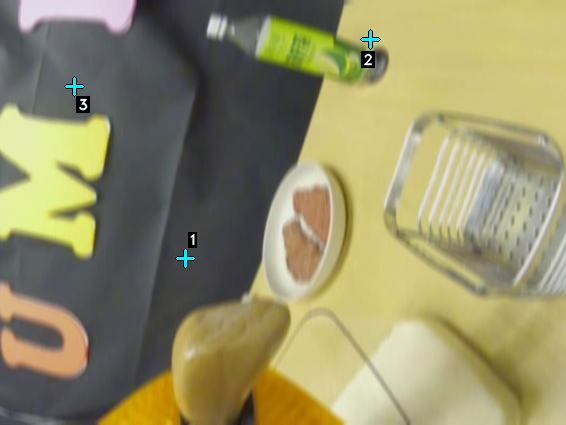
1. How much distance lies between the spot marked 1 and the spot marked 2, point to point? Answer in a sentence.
The actual distance between the spot marked 1 and the spot marked 2 is close to 653 millimetres.
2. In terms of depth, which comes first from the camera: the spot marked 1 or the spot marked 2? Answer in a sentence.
From the camera's viewpoint, the closer of the spot marked 1 and the spot marked 2 is the spot marked 2.
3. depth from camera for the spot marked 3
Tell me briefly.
The camera depth at the spot marked 3 is 609 millimetres.
